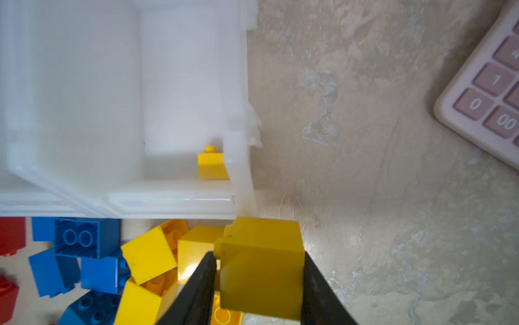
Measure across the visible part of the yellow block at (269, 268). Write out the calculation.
Actual size ≈ 3.7 cm
Edges: (220, 264), (302, 271)
Apparent size = √((302 − 220)² + (271 − 264)²) = 82 px
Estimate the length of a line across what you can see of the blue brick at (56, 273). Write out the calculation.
Actual size ≈ 4.3 cm
Edges: (49, 249), (63, 293)
Apparent size = √((63 − 49)² + (293 − 249)²) = 46 px
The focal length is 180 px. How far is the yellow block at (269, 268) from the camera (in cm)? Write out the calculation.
Depth = focal length × actual size / apparent size = 180 × 3.7 / 82 = 8.1 cm
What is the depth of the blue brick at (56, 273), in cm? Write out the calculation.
Depth = focal length × actual size / apparent size = 180 × 4.3 / 46 = 16.8 cm
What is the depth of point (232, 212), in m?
0.124
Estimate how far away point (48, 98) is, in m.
0.102
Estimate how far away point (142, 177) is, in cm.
16.6
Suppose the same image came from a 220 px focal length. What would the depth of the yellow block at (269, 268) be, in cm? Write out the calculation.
Depth = focal length × actual size / apparent size = 220 × 3.7 / 82 = 9.9 cm
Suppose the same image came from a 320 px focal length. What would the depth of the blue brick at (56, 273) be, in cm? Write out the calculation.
Depth = focal length × actual size / apparent size = 320 × 4.3 / 46 = 29.9 cm
